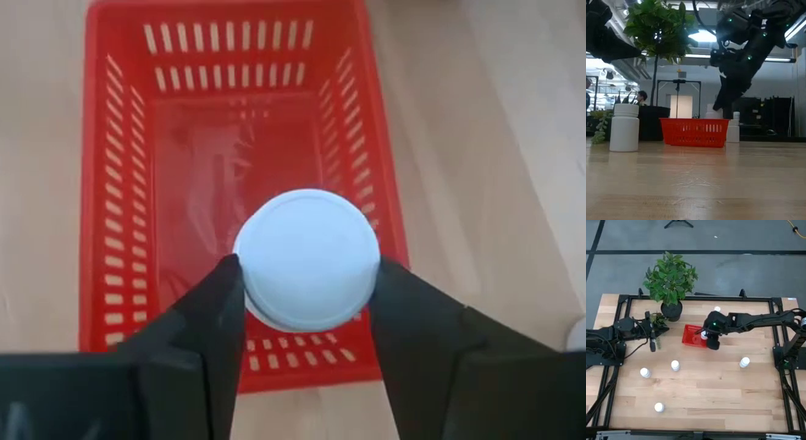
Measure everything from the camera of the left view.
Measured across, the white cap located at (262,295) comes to 3.3 centimeters.
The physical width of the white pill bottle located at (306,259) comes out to 3.4 centimeters.
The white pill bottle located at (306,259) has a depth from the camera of 9.6 centimeters.
